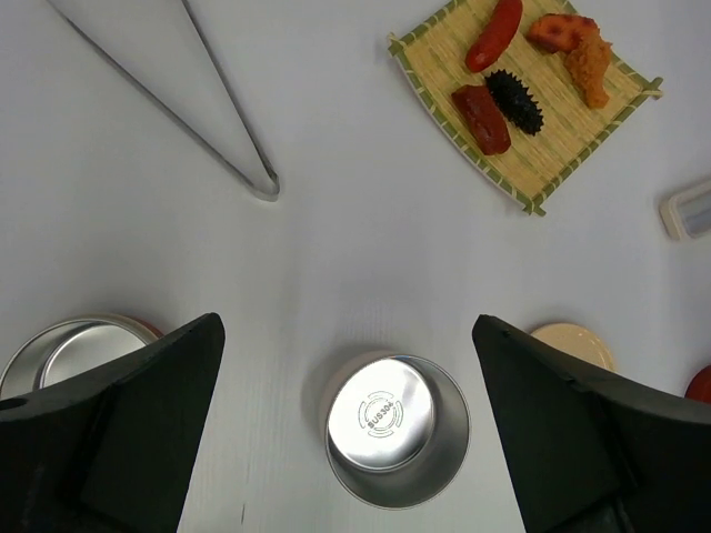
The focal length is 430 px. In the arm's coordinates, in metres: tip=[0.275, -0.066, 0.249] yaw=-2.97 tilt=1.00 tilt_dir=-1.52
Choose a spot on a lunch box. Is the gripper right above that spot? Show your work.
Lunch box: pixel (397, 444)
Where the gripper would land: (302, 325)
Offset right in the image ~ 0.087 m
Offset up in the image ~ -0.105 m
Image right, in the arm's axes = (cos(yaw), sin(yaw)) = (cos(-2.97), sin(-2.97)) = (-0.985, -0.171)
Image up, in the arm's axes = (-sin(yaw), cos(yaw)) = (0.171, -0.985)
Move = offset right * image right + offset up * image up = 0.087 * (-0.985, -0.171) + (-0.105) * (0.171, -0.985) = (-0.104, 0.089) m
Target = tip + move = (0.275, -0.066) + (-0.104, 0.089) = (0.171, 0.023) m
Length of the move = sqrt((-0.104)**2 + 0.089**2) = 0.137 m
Lined up (within 0.02 m)? 0.137 >= 0.02, so no
